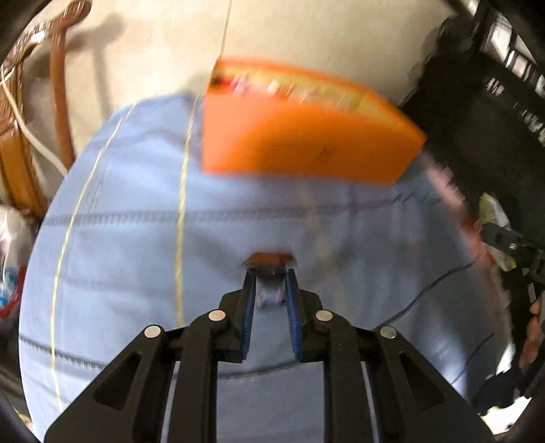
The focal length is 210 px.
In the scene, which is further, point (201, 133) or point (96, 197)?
point (201, 133)

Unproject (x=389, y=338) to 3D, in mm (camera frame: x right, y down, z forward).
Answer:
(44, 41, 60)

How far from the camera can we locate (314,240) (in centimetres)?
23.0

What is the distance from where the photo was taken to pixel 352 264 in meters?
0.22

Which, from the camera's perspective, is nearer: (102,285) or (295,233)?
(102,285)

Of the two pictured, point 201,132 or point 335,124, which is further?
point 201,132

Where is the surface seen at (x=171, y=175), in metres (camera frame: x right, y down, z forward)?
(-0.127, -0.064, 0.243)

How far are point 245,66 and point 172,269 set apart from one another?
0.36m

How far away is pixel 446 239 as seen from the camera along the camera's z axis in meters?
0.29

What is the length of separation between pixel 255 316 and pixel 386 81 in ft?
1.94

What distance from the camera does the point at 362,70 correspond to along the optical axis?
36.7cm

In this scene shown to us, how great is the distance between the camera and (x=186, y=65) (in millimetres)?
327

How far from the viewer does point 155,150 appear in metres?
0.26

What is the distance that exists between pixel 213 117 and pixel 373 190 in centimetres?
26.0

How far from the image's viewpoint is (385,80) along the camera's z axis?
0.39 meters

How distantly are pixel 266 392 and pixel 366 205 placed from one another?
0.878 ft

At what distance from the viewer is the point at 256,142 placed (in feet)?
0.76

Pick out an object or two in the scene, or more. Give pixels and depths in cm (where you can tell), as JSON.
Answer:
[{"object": "white cable", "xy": [34, 143]}, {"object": "thin silvery-purple packet", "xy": [271, 293]}, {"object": "orange box", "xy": [300, 143], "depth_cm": 24.1}]
